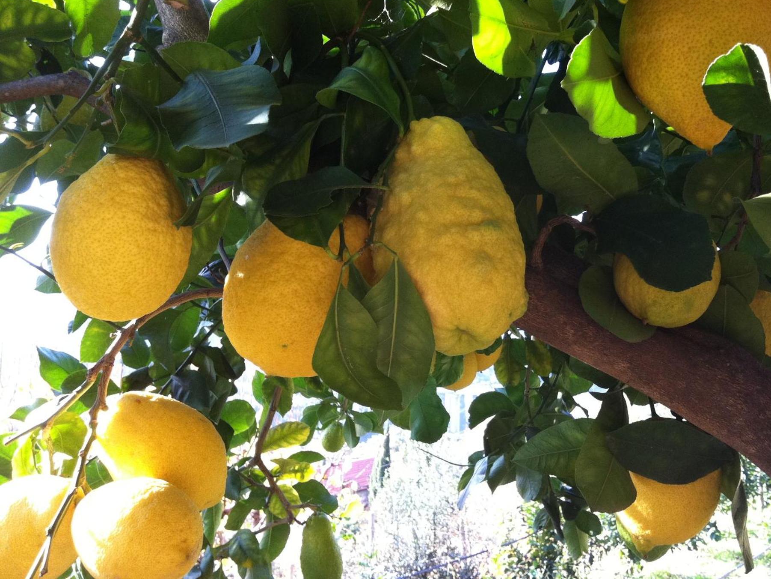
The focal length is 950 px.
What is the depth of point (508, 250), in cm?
52.1
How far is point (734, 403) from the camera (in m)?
0.64
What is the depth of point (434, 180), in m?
0.53
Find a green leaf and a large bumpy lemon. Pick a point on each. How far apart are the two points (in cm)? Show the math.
Green leaf: pixel (401, 329), depth ~ 51.9 cm
Large bumpy lemon: pixel (453, 235), depth ~ 51.1 cm
Difference across the image ~ 5.9 cm
Depth difference = 51.9 - 51.1 = 0.8 cm
Total distance = sqrt(difference across the image**2 + depth difference**2) = sqrt(5.9**2 + 0.8**2) = 6.0 cm
